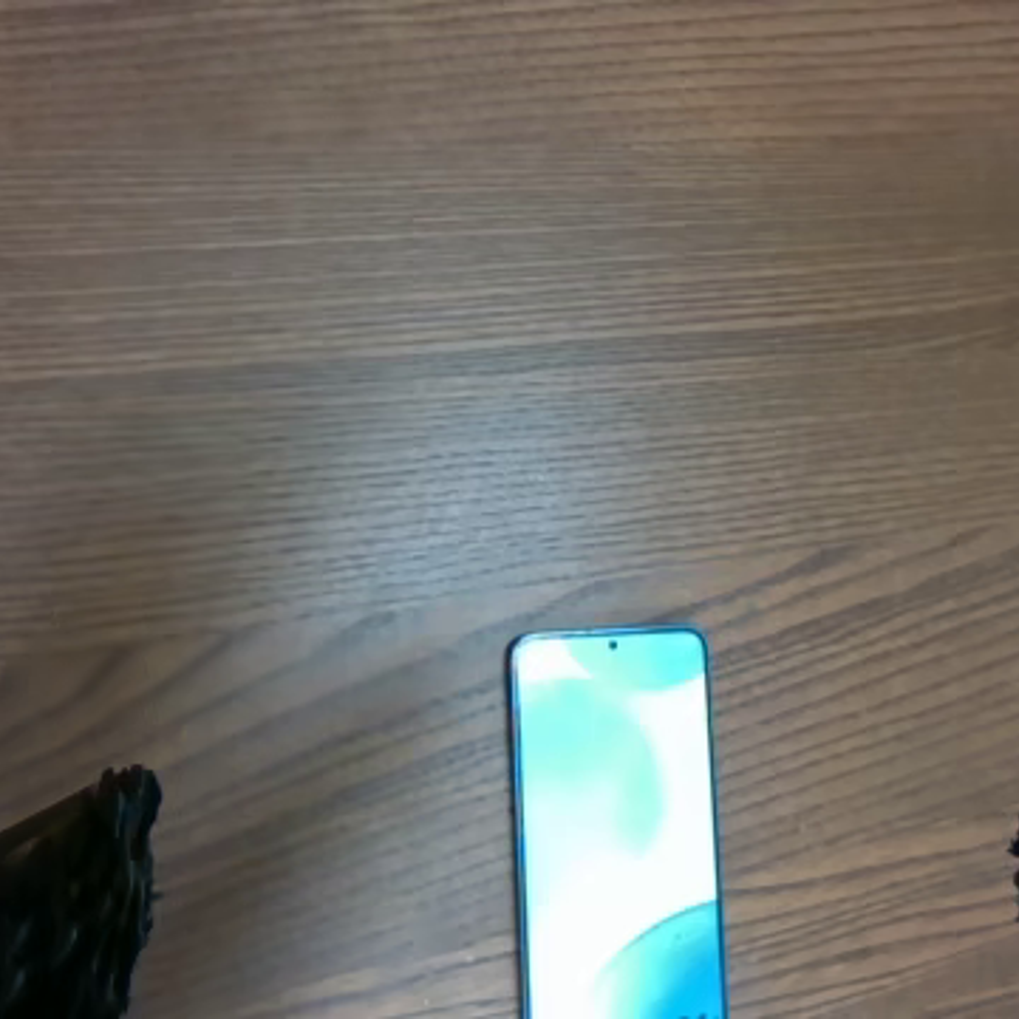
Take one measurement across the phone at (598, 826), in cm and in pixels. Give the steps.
Physical size ≈ 7.3 cm
Edge pixels: (518, 829), (713, 822)
Size in pixels = sqrt((713 - 518)^2 + (829 - 822)^2) = 195 px
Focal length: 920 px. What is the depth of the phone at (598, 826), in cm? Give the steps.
Distance = focal length * physical size / size in pixels = 920 * 7.3 / 195 = 34.4 cm
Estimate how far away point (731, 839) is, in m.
0.352
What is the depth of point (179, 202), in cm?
31.9
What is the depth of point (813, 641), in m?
0.372
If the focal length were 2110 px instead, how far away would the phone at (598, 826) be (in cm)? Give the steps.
Distance = focal length * physical size / size in pixels = 2110 * 7.3 / 195 = 79.0 cm
